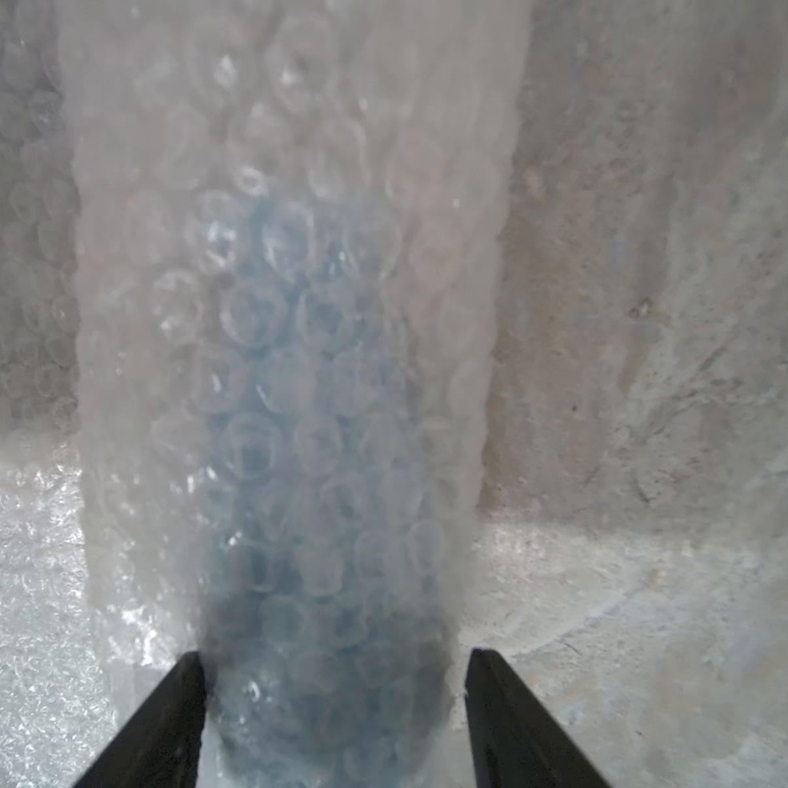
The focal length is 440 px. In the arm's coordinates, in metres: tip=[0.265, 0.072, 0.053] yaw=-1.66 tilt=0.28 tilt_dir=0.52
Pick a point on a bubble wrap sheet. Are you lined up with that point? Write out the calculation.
Bubble wrap sheet: at (69, 149)
Going straight down, the gripper lands at: (364, 554)
Gap right in the image ≈ -0.082 m
Gap up in the image ≈ 0.109 m
Image right, in the arm's axes = (cos(yaw), sin(yaw)) = (cos(-1.66), sin(-1.66)) = (-0.089, -0.996)
Image up, in the arm's axes = (-sin(yaw), cos(yaw)) = (0.996, -0.089)
Move = gap right · image right + gap up · image up = -0.082 · (-0.089, -0.996) + 0.109 · (0.996, -0.089) = (0.116, 0.072) m
New position = tip + move = (0.265, 0.072) + (0.116, 0.072) = (0.381, 0.144) m
Length of the move = √(0.116² + 0.072²) = 0.137 m
Lined up (within 0.02 m)? 0.137 ≥ 0.02, so no
